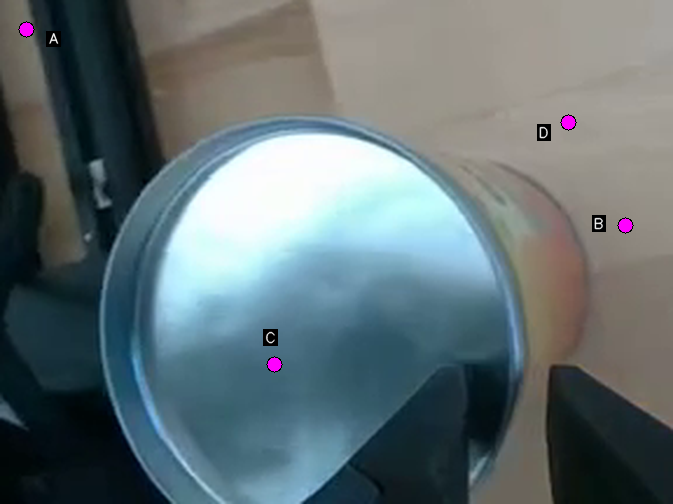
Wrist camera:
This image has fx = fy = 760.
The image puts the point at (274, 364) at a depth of 5.1 inches.
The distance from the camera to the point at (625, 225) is 7.5 inches.
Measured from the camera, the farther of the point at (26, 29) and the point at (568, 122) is the point at (26, 29).
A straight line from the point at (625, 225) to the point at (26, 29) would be 8.2 inches long.
